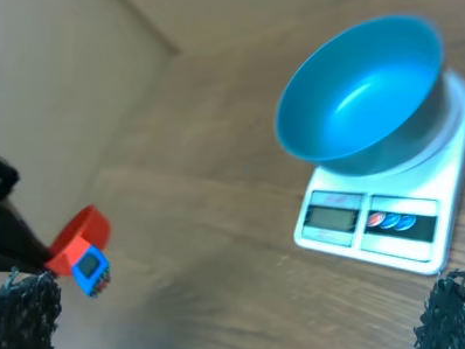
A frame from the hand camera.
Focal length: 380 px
(1) Say right or left: where is the blue bowl near (359, 106) relative to the gripper jaws in the photo?
Solution: right
(2) On the screen, to get to the white scale near (377, 217), which vertical direction does the blue bowl near (359, 106) need to take?
Solution: down
(3) Answer left or right: which side of the white scale near (377, 217) is the hand on in the photo?
Solution: left
